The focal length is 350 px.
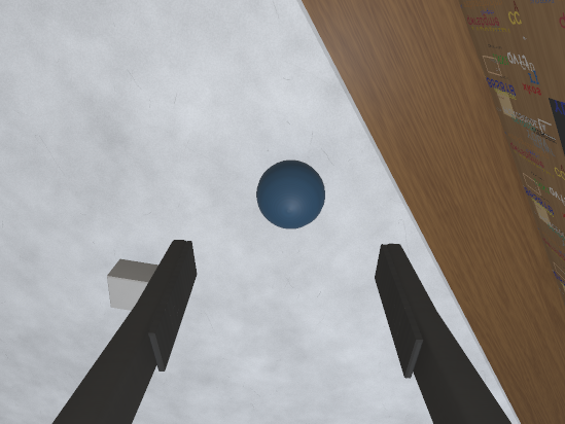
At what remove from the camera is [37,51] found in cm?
19.6

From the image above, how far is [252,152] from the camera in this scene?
0.216 m

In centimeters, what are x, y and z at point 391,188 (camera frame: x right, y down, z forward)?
(6.8, -1.4, 22.2)

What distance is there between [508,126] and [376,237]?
0.903 meters

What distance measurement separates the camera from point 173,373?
12.63 inches

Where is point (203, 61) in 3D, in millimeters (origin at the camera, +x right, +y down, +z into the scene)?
(-43, -82, 193)

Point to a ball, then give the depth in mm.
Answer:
(290, 195), 186 mm

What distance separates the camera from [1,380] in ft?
1.127

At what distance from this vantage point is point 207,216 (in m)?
0.239

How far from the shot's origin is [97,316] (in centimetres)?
29.2

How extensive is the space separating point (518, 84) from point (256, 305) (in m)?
0.801

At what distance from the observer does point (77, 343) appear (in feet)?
1.016

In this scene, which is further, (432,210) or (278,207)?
(432,210)

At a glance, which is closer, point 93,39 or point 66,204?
point 93,39

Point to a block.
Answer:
[128,282]

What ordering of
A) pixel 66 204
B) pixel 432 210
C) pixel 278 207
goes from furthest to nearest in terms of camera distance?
pixel 432 210, pixel 66 204, pixel 278 207

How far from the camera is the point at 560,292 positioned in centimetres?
122.9

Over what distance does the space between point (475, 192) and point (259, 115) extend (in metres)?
1.053
